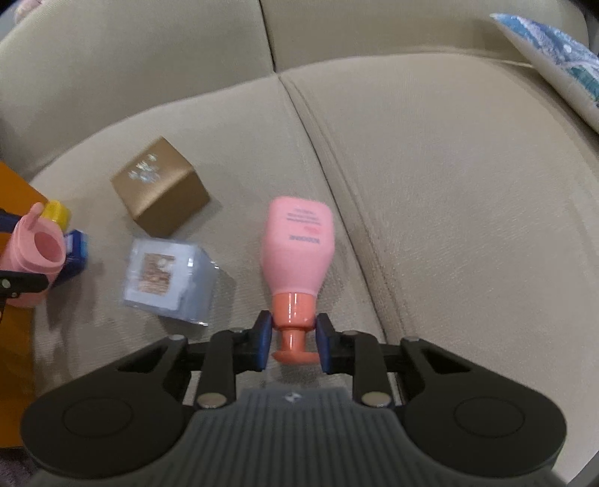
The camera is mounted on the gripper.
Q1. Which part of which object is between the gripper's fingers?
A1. the pink bottle's cap end

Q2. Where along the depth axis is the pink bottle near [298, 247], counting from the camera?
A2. 14.2 centimeters

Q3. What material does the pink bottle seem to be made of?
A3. plastic

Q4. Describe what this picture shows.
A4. A black two-fingered gripper reaches toward a pink bottle lying on a beige sofa, with small boxes, a pink cup-like item and an orange object to the left and a patterned cushion at the upper right.

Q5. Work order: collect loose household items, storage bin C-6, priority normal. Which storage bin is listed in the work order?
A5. C-6

